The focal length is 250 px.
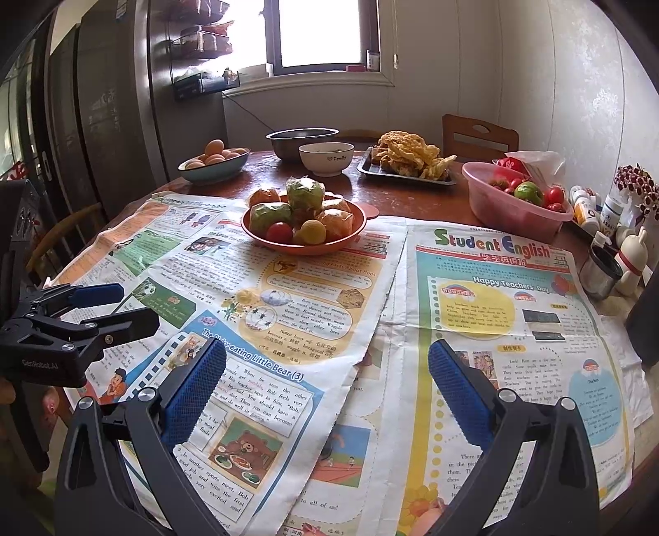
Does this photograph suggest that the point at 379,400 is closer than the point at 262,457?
No

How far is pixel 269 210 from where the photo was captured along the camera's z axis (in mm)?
277

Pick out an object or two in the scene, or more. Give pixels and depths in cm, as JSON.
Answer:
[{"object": "steel bowl", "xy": [302, 142], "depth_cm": 53.0}, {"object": "orange plate", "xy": [357, 229], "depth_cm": 28.6}, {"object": "pink tub", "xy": [490, 201], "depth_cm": 29.3}, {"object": "white bowl", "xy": [325, 159], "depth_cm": 45.0}, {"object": "red tomato", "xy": [278, 232], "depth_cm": 26.6}]

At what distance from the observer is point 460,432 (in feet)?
0.41

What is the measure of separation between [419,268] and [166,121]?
1.04 m

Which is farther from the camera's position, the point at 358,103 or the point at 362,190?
the point at 358,103

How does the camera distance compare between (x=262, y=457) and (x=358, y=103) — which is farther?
(x=358, y=103)

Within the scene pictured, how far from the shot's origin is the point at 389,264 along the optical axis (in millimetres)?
262

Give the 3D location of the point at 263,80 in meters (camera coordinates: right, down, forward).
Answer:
(-0.333, -1.012, 1.024)

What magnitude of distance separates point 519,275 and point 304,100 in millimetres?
1285

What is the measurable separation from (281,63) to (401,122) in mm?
745

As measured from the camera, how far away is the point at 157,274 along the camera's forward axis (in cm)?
26.0

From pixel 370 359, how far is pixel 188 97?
110.6cm

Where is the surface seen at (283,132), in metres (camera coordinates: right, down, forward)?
(-0.122, -0.403, 0.642)

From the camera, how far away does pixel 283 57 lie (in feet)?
3.31

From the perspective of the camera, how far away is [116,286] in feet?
0.58

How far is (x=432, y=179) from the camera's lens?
1.464 feet

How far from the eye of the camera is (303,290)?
236mm
